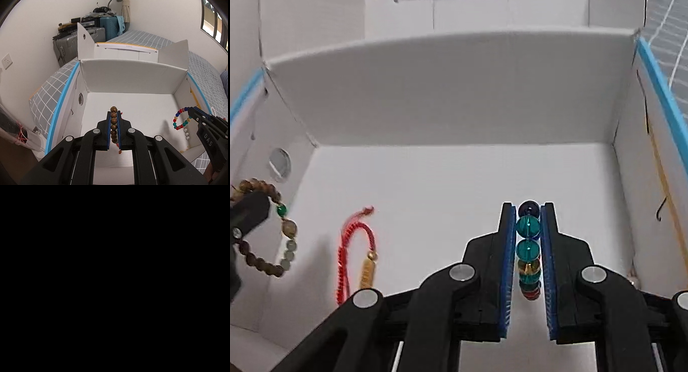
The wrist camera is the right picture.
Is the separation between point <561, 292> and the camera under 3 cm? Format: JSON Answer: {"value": false}
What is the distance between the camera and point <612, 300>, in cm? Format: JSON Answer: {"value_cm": 6.4}
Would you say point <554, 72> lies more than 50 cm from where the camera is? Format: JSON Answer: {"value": false}
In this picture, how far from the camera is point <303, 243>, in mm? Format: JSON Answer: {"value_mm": 273}
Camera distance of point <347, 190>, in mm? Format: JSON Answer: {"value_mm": 297}
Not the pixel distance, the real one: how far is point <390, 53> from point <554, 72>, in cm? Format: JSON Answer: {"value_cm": 12.8}
